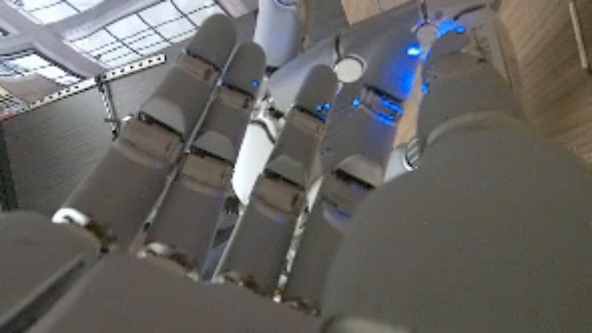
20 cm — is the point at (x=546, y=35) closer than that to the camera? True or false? false
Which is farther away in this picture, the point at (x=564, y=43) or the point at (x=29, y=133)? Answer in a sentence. That's the point at (x=29, y=133).
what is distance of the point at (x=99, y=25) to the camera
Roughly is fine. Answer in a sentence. I'd estimate 91 cm.
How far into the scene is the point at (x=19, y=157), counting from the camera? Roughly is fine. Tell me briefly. Estimated at 208 cm.
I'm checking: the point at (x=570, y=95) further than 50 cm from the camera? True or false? false
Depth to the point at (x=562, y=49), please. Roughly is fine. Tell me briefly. Approximately 31 cm.
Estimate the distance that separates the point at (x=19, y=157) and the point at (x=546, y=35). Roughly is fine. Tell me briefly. Somewhere around 232 cm.
